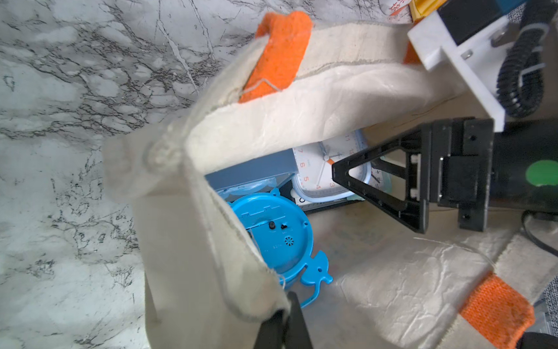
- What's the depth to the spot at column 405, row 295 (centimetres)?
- 17.1 cm.
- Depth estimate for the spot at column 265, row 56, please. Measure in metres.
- 0.103 m.
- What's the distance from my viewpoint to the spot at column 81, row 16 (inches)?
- 10.3 in.
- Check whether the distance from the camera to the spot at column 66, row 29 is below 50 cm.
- Yes.
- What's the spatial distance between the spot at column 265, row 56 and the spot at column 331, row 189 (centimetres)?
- 18.5 cm.
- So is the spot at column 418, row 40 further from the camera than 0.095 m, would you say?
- Yes.
